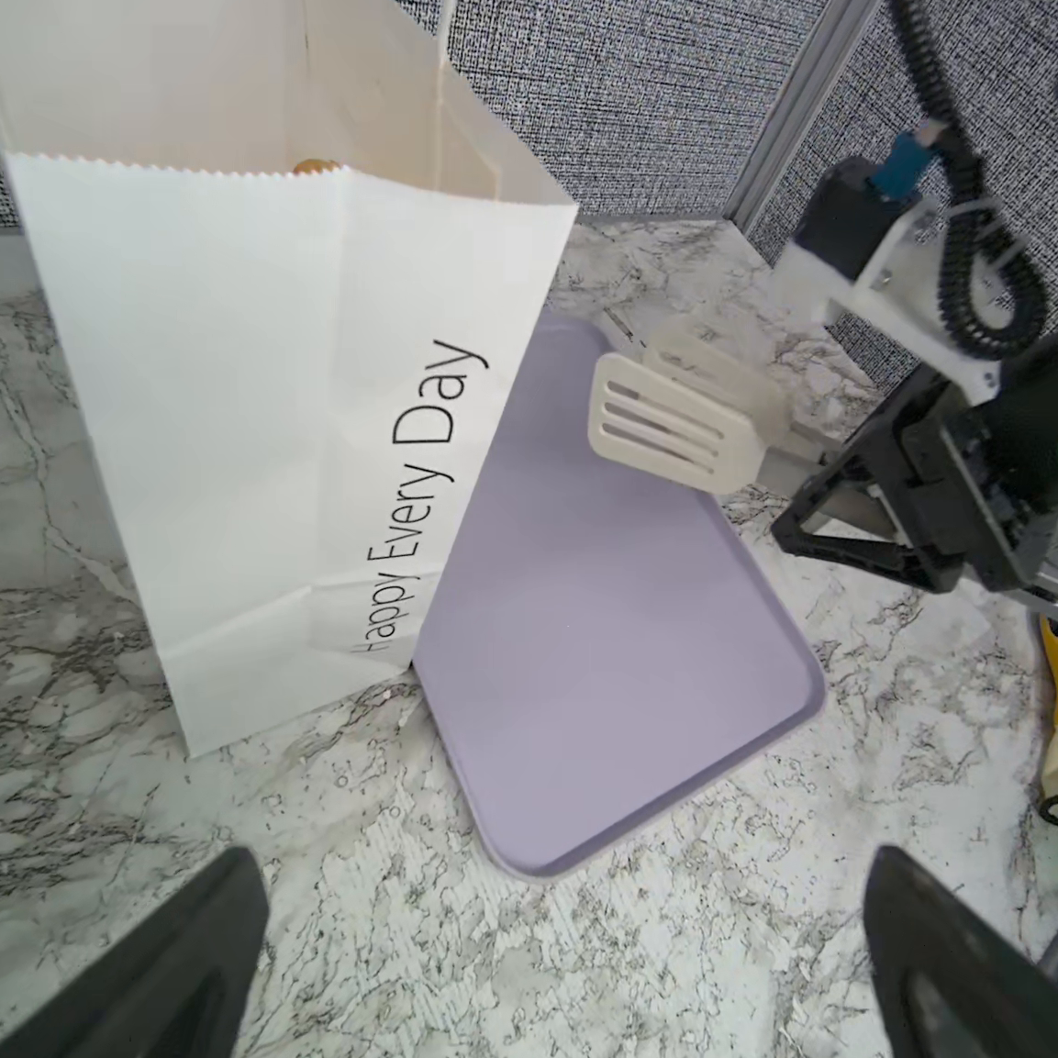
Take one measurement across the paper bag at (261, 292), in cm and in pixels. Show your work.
Physical size: about 11.6 cm
Endpoints: (66, 359), (561, 190)
Size in the image = sqrt((561 - 66)^2 + (359 - 190)^2) = 523 px
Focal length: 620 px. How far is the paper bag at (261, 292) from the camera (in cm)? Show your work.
Distance = focal length * physical size / size in the image = 620 * 11.6 / 523 = 13.8 cm
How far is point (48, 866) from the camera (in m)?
0.260
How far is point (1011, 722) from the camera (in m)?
0.488
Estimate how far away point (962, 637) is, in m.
0.523
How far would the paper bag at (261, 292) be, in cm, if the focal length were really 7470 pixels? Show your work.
Distance = focal length * physical size / size in the image = 7470 * 11.6 / 523 = 165.7 cm
